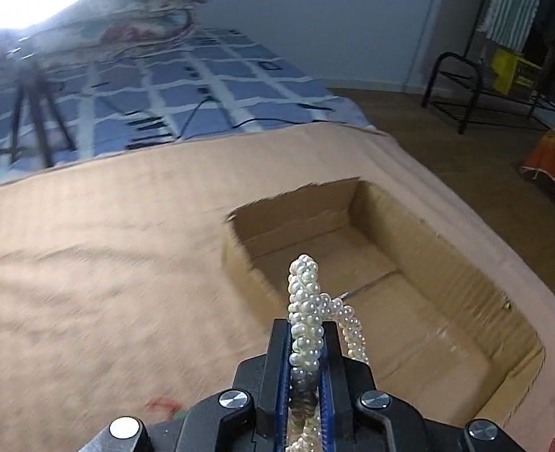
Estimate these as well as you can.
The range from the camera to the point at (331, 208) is 1.2 feet.
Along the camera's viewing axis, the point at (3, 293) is 0.9 feet out.
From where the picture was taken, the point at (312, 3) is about 4.8 feet away.
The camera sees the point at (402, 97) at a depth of 6.3 feet.
